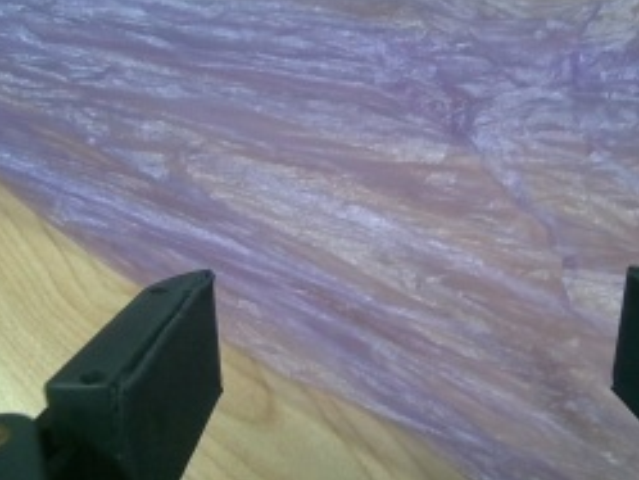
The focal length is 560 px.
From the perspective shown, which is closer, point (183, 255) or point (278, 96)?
point (183, 255)

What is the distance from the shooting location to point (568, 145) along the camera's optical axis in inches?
6.67

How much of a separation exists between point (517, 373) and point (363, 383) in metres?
0.036

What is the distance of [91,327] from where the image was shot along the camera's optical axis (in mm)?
142

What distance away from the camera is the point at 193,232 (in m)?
0.158

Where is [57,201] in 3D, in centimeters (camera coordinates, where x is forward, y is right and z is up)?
(16.8, -7.5, 1.1)

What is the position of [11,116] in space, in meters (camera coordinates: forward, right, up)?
(0.190, -0.100, 0.040)

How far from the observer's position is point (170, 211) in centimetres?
16.3

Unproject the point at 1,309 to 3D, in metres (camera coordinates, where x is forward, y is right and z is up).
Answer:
(0.147, -0.080, -0.018)

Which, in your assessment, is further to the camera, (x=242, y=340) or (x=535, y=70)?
(x=535, y=70)

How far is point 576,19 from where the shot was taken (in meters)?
0.207

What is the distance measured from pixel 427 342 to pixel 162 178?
9.3cm

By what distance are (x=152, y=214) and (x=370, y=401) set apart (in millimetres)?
82

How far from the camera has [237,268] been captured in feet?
0.490

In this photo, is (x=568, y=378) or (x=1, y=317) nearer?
(x=568, y=378)

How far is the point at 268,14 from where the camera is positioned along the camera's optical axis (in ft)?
0.714

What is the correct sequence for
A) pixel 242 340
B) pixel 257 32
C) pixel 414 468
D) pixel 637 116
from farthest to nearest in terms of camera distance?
pixel 257 32
pixel 637 116
pixel 242 340
pixel 414 468

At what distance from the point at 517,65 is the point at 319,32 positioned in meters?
0.073

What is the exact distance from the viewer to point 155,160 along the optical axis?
0.576ft

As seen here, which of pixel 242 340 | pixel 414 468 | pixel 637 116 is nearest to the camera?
pixel 414 468

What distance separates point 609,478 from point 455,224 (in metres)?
0.073

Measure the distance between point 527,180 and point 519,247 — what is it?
2.6 cm

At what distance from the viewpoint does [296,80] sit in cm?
19.6
